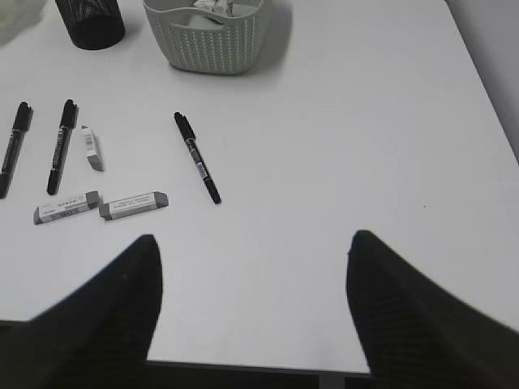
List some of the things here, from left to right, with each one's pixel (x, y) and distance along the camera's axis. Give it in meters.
- white object: [54, 210]; 0.390 m
- black marker pen: [68, 117]; 0.473 m
- black mesh pen holder: [90, 24]; 0.544 m
- white object: [92, 153]; 0.426 m
- white object: [142, 203]; 0.395 m
- black marker pen: [188, 135]; 0.452 m
- gray plastic basket: [196, 40]; 0.480 m
- white object: [377, 116]; 0.480 m

